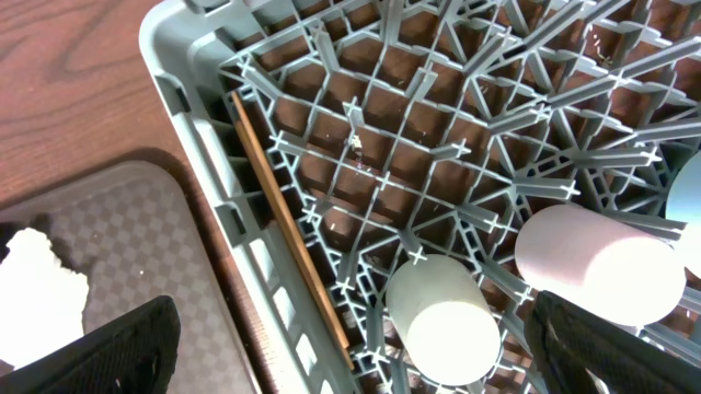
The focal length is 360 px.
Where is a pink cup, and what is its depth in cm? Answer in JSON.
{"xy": [597, 263], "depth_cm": 21.3}
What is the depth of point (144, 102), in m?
0.337
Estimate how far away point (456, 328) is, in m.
0.219
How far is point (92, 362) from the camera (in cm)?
6.5
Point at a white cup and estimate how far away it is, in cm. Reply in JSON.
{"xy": [444, 322], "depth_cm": 22.0}
